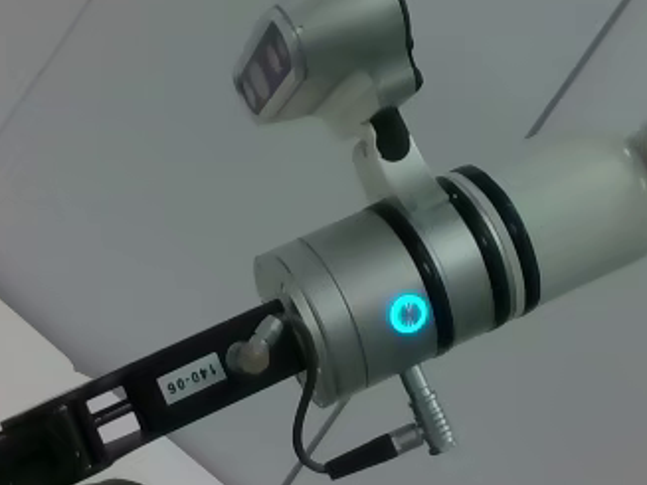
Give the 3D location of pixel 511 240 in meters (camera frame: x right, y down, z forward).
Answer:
(0.067, -0.001, 0.436)

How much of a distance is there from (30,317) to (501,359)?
38.3cm

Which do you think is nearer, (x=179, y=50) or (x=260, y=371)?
(x=260, y=371)

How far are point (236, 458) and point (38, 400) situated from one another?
0.177 meters

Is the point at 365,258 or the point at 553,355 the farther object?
the point at 553,355

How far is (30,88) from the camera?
39.68 inches

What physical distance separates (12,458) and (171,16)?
62.5 centimetres

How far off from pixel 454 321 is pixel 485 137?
1.598 ft

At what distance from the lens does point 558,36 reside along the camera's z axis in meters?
0.897

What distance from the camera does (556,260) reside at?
44.2 cm

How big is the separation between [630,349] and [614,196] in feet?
1.441

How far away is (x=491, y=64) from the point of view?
90.8cm

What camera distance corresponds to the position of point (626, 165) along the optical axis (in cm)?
45.1

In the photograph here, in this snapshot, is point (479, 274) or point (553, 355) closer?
point (479, 274)

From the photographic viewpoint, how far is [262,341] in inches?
16.72

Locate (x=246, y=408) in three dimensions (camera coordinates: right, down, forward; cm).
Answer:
(-5.9, 12.7, 92.4)

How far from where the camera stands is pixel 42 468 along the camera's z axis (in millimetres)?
414

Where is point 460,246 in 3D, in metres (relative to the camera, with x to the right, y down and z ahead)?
(0.049, 0.001, 0.432)

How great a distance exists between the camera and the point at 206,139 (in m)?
0.960

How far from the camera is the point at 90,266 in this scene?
976 millimetres

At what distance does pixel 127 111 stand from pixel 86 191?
0.074 meters
